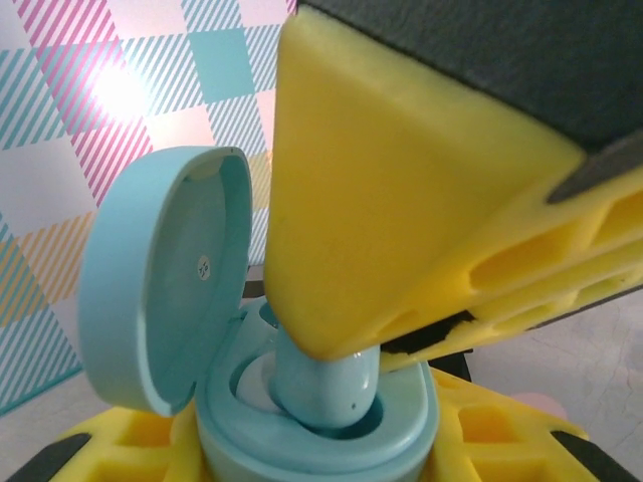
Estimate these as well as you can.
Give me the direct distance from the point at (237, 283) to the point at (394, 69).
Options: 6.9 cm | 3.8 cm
6.9 cm

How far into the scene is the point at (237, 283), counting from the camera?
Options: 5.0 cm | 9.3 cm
9.3 cm

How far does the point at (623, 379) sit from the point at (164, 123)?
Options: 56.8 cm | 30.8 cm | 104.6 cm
56.8 cm

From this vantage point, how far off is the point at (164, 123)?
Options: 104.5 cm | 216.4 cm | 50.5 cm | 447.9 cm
50.5 cm

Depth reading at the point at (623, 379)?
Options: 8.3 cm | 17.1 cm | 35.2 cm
35.2 cm

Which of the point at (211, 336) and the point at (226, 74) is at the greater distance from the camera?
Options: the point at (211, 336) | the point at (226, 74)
the point at (226, 74)

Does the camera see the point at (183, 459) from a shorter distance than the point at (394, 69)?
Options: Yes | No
No

